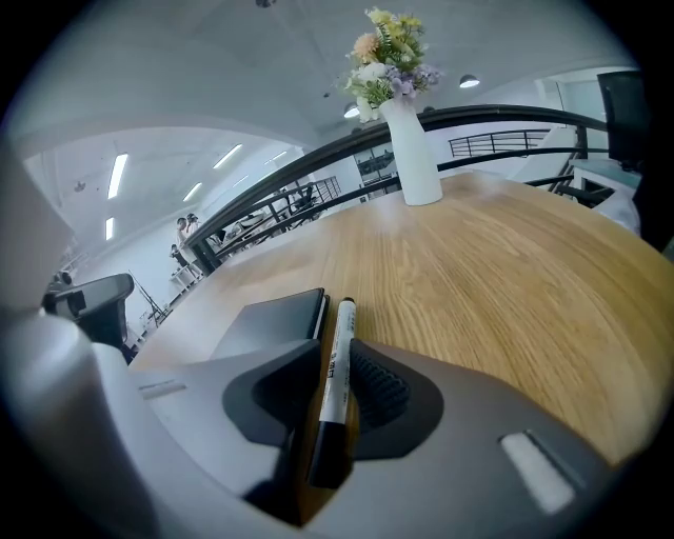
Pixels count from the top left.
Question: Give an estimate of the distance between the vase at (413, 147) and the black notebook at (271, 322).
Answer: Roughly 16.0 inches.

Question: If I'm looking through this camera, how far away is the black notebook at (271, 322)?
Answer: Roughly 6.7 inches.

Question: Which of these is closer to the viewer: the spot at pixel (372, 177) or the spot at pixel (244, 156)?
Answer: The spot at pixel (244, 156).

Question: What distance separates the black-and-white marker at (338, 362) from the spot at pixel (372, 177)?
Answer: Roughly 277.8 inches.

